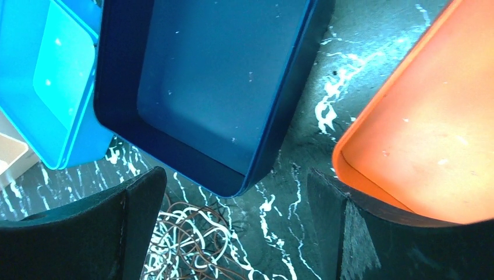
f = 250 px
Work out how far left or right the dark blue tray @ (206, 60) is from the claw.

Looks like 31 millimetres left.

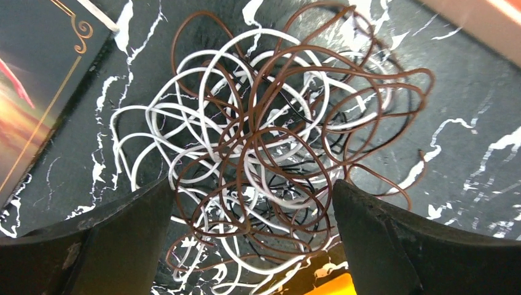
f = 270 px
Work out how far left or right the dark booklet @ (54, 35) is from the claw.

Looks like 104 millimetres left.

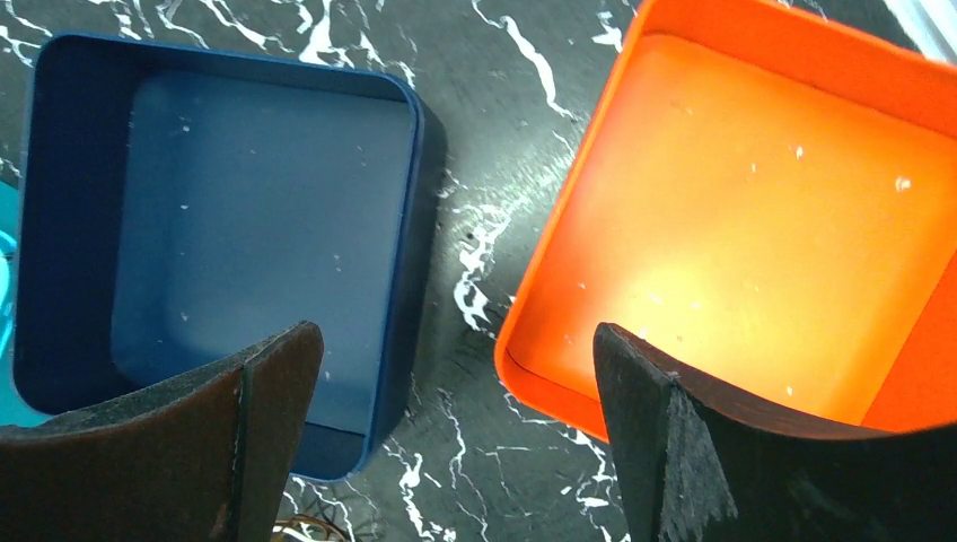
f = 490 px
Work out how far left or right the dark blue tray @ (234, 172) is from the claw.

Looks like 127 millimetres left.

